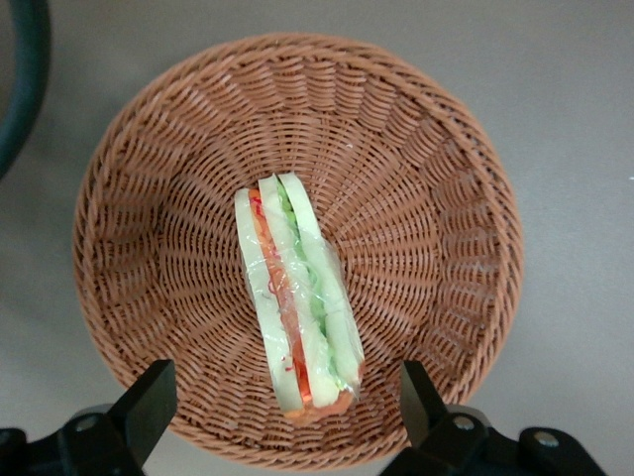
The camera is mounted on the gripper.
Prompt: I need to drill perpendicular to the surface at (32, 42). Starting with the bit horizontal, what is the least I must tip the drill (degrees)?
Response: 89°

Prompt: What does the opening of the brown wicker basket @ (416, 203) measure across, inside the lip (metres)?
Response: 0.273 m

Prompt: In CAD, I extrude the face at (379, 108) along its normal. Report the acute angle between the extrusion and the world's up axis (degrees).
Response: 59°

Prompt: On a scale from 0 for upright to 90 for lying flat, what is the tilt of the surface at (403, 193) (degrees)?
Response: 86°

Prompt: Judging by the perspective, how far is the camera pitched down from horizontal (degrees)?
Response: 80°

